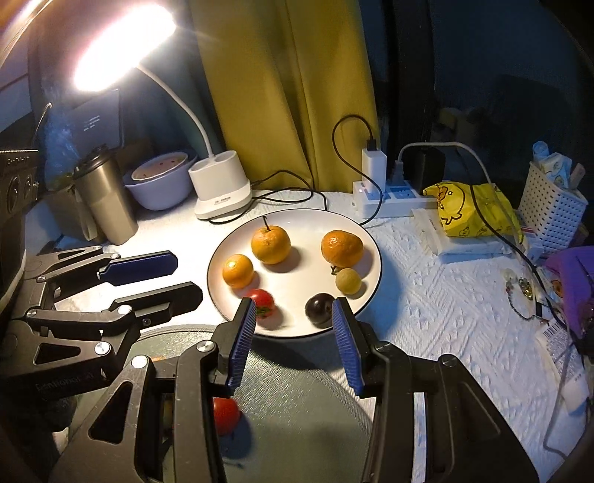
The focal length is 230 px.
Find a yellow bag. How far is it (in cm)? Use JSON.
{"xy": [467, 207], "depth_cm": 20.4}
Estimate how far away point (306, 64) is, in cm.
23.9
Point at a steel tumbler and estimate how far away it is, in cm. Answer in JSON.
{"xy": [101, 193], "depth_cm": 25.7}
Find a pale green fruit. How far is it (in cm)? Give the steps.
Position in the image: (348, 281)
Edges: (339, 271), (358, 292)
Size in pixels = sqrt((358 - 339)**2 + (292 - 271)**2) = 28 px
Physical size ~ 2.6 cm
Distance = focal length * physical size / size in pixels = 230 * 2.6 / 28 = 21.4 cm
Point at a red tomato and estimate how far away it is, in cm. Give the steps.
Position in the image: (261, 303)
Edges: (257, 288), (268, 316)
Size in pixels = sqrt((268 - 257)**2 + (316 - 288)**2) = 30 px
Physical size ~ 2.6 cm
Distance = focal length * physical size / size in pixels = 230 * 2.6 / 30 = 19.9 cm
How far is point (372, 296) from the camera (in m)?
0.177
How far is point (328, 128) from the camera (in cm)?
30.4
